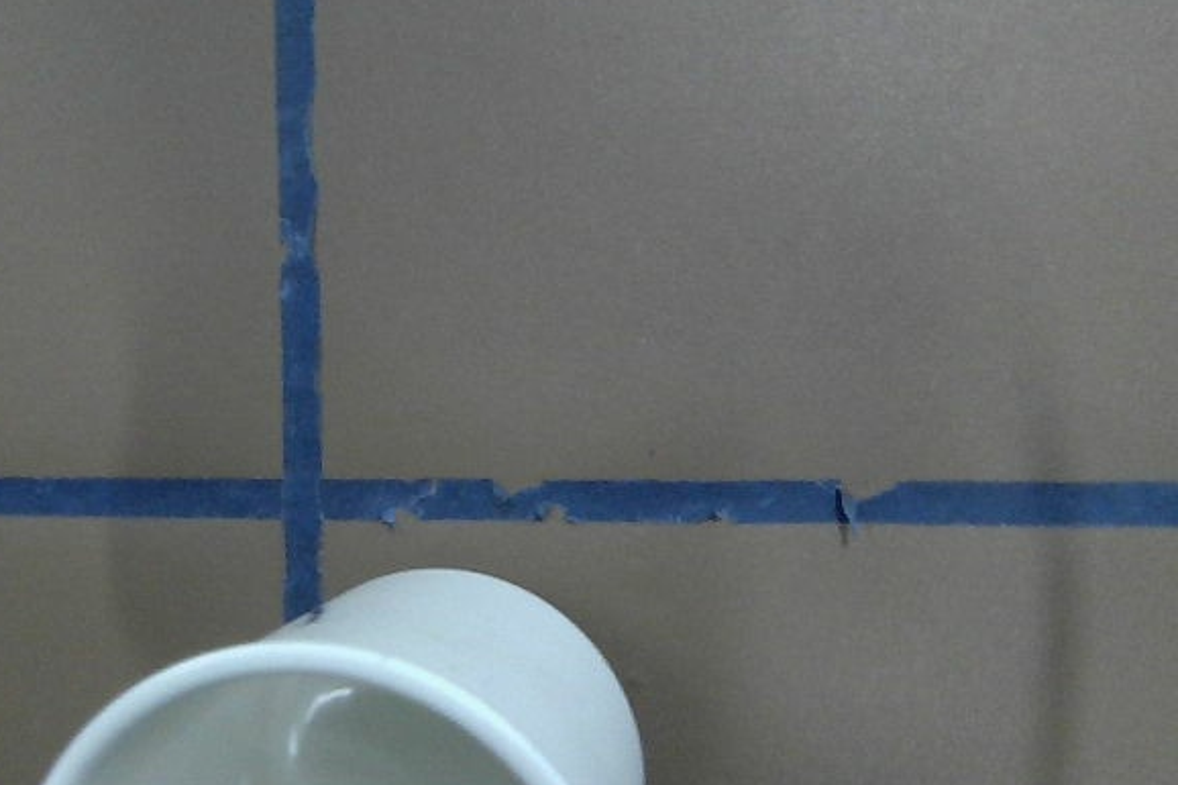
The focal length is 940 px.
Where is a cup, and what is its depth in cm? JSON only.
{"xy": [496, 704], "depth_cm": 15.9}
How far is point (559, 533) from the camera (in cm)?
21.8
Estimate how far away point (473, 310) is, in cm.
22.2
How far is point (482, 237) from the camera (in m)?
0.222
